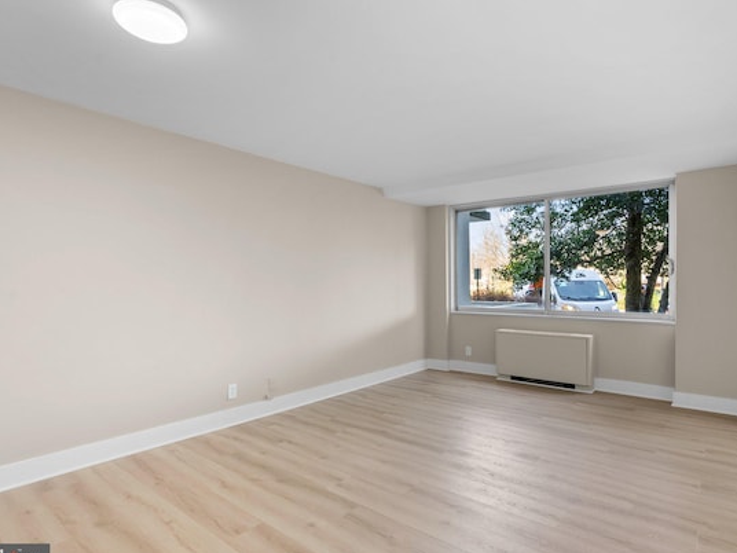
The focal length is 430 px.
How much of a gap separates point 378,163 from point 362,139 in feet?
2.30

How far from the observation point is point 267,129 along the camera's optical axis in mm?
3467

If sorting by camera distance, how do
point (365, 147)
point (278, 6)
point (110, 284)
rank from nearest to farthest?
point (278, 6) → point (110, 284) → point (365, 147)

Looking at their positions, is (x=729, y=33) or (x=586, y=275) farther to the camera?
(x=586, y=275)

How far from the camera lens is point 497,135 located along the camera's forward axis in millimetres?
3488

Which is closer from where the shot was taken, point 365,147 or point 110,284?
point 110,284

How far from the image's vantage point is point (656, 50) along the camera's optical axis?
2167 mm

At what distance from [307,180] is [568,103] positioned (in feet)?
8.61

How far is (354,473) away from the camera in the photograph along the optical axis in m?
2.81

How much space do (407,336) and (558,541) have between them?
3.92 metres

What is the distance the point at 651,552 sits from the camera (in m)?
1.88

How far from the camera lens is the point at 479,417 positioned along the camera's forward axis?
3.90m

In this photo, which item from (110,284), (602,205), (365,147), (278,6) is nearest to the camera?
(278,6)

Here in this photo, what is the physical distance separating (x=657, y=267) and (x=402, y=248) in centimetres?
298

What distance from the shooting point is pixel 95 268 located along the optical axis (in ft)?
10.3

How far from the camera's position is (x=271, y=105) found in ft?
9.83

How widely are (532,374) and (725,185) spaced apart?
8.82ft

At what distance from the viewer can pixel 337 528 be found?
218cm

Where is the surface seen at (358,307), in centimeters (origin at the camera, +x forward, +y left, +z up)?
(512, 11, -36)

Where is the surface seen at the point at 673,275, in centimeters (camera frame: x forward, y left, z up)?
(432, -317, 1)

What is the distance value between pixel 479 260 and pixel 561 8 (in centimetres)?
427

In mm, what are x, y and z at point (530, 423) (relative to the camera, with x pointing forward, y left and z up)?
(3694, -1416, -1280)

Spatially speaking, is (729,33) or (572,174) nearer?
(729,33)
